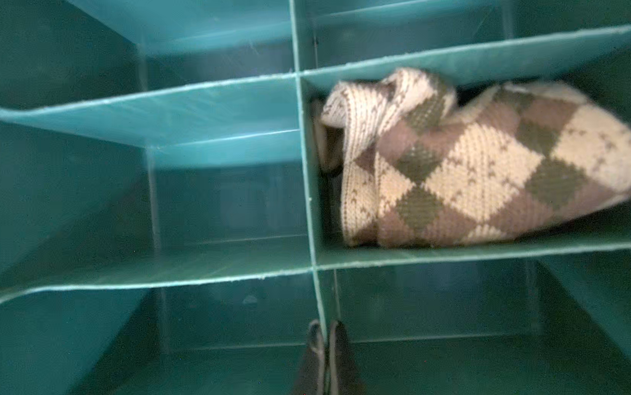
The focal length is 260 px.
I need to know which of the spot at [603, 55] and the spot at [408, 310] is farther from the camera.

the spot at [408, 310]

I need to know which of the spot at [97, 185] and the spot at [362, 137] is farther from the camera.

the spot at [97, 185]

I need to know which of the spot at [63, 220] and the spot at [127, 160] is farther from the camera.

the spot at [127, 160]

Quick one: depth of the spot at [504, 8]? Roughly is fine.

The depth is 16 cm.

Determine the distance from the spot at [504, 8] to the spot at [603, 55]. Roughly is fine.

Roughly 8 cm.

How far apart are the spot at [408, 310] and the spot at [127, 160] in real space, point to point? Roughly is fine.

It comes to 22 cm.

